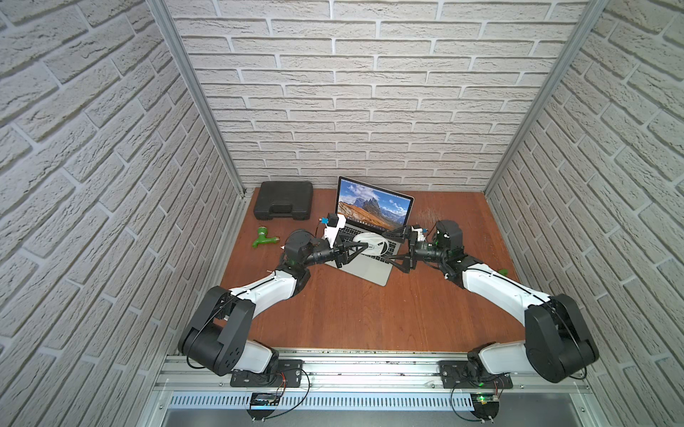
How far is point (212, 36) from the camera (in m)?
0.782
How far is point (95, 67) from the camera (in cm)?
54.0
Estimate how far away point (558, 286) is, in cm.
84.2
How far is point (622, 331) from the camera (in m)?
0.640
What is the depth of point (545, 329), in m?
0.433
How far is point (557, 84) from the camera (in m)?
0.846
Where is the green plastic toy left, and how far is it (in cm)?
(263, 238), 103.5 cm
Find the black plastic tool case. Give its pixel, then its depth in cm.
(275, 197), 113.1 cm
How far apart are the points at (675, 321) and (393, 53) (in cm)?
94.7
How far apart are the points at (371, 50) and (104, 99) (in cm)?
69.6
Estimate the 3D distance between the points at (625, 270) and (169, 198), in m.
1.236
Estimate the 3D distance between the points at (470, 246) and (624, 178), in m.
0.501
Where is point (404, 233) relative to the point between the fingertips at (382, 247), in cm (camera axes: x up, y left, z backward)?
4.6, -5.3, 7.5
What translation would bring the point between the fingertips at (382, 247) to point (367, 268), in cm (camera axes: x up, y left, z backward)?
-9.8, 3.6, -16.5
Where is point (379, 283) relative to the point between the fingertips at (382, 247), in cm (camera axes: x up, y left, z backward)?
-14.8, -0.4, -13.0
